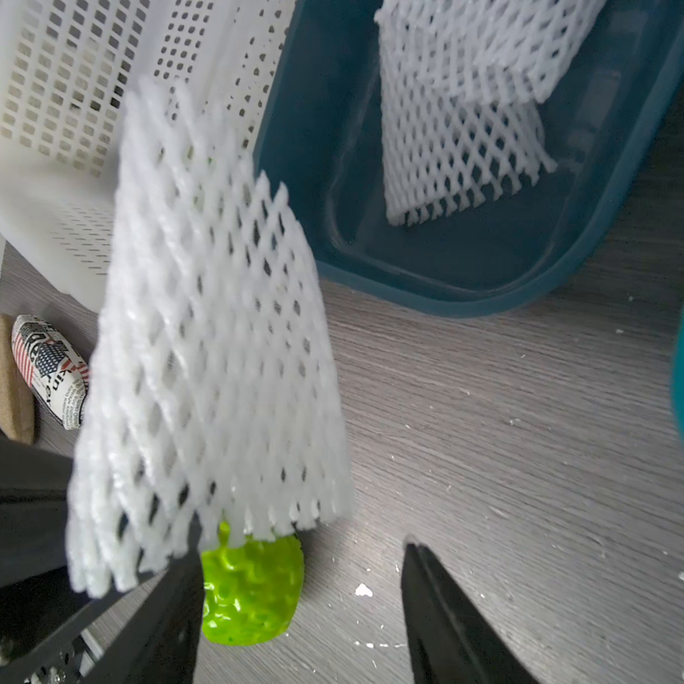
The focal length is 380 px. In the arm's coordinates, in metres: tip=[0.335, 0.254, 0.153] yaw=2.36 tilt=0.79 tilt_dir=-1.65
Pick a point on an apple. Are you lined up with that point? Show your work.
Apple: at (252, 591)
Where the gripper would land if it went straight down: (452, 470)
Offset right in the picture ~ -0.089 m
Offset up in the picture ~ -0.059 m
Picture right, in the arm's axes = (cos(yaw), sin(yaw)) = (cos(2.36), sin(2.36)) = (-0.710, 0.704)
Picture up, in the arm's axes = (-sin(yaw), cos(yaw)) = (-0.704, -0.710)
Move = offset right * picture right + offset up * picture up = -0.089 * (-0.710, 0.704) + (-0.059) * (-0.704, -0.710) = (0.105, -0.021) m
Goal = tip + move = (0.335, 0.254) + (0.105, -0.021) = (0.440, 0.233) m
Length of the move = sqrt(0.105**2 + (-0.021)**2) = 0.107 m
Lined up (within 0.02 m)? 0.107 >= 0.02, so no
